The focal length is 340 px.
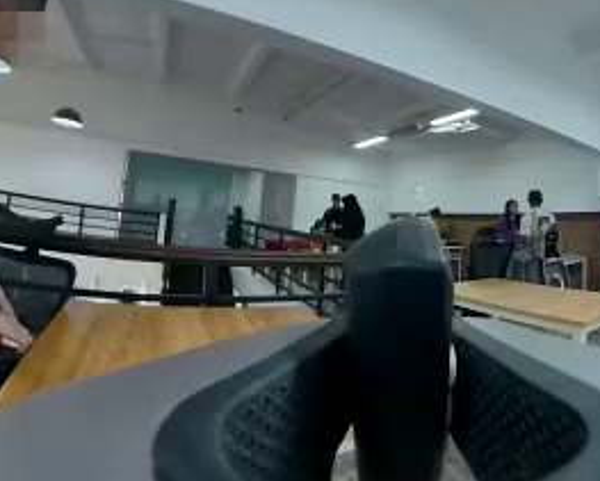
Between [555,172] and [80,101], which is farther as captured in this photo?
[80,101]

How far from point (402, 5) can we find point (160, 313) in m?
2.523

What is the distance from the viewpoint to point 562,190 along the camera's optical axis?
4560 millimetres

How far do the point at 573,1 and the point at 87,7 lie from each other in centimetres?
622.6

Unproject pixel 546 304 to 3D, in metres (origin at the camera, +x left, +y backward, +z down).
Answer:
(-1.481, -1.825, 0.477)

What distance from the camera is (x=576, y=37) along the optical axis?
2.929 metres

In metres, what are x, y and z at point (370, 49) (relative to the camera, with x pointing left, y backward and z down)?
(-0.434, -2.056, -1.289)

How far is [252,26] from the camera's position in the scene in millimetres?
1824

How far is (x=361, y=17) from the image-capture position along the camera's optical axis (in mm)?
2009

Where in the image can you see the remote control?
(400, 463)

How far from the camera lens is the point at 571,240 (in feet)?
14.972

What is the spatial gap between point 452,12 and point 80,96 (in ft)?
20.680

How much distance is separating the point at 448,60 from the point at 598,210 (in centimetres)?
403.3

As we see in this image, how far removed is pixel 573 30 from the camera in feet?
9.211

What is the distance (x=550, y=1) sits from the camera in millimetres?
2478

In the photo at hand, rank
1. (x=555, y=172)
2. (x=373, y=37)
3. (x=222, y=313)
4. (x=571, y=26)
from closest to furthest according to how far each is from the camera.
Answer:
(x=222, y=313), (x=373, y=37), (x=571, y=26), (x=555, y=172)

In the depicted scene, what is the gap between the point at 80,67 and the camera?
5.586 m

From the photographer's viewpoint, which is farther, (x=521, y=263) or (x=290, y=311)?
(x=521, y=263)
